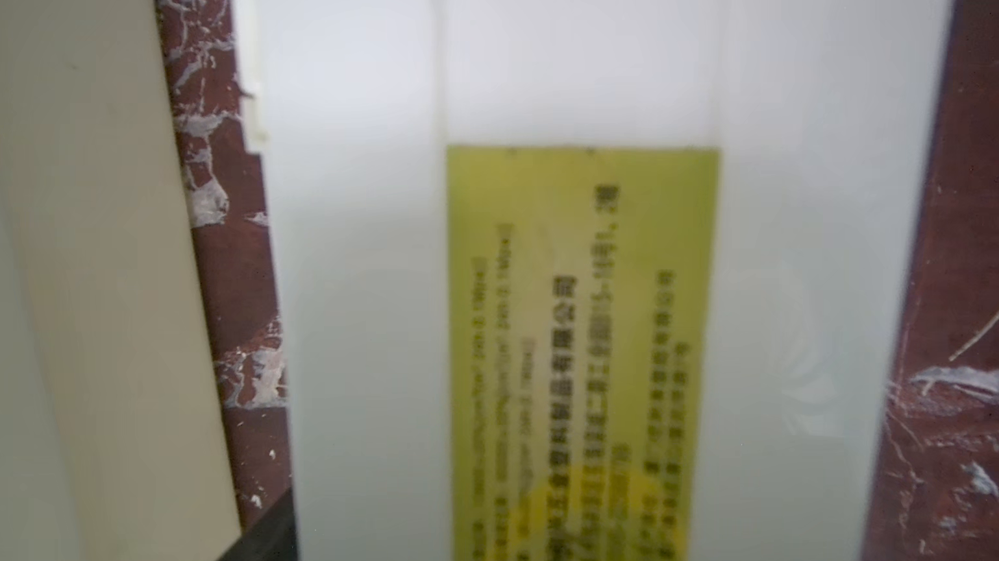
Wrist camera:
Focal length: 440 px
<question>If the end effector wanted to touch the box located at (x=583, y=56), how should it shift along each of its own axes? Use cm.</question>
<answer>0.6 cm to the right; 8.3 cm up; 1.0 cm back</answer>
